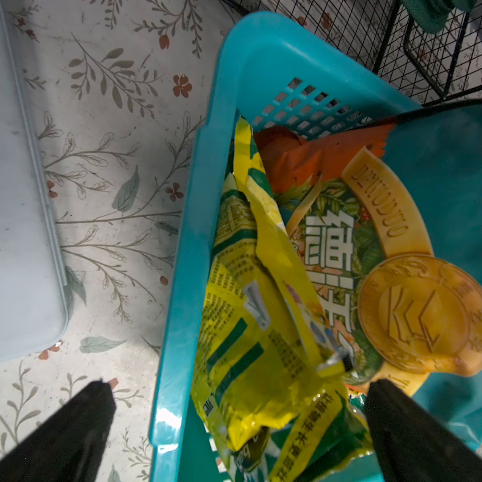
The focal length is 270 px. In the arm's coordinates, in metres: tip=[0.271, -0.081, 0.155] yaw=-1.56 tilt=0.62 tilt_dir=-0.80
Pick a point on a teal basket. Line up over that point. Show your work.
Teal basket: at (285, 81)
Spot straight below the gripper: (199, 349)
Offset right in the image ~ 0.060 m
Offset up in the image ~ 0.134 m
Image right, in the arm's axes = (cos(yaw), sin(yaw)) = (cos(-1.56), sin(-1.56)) = (0.011, -1.000)
Image up, in the arm's axes = (-sin(yaw), cos(yaw)) = (1.000, 0.011)
Move = offset right * image right + offset up * image up = 0.060 * (0.011, -1.000) + 0.134 * (1.000, 0.011) = (0.135, -0.059) m
Target = tip + move = (0.271, -0.081) + (0.135, -0.059) = (0.406, -0.140) m
Length of the move = sqrt(0.135**2 + (-0.059)**2) = 0.147 m
Already lined up (within 0.02 m)? 0.147 >= 0.02, so no
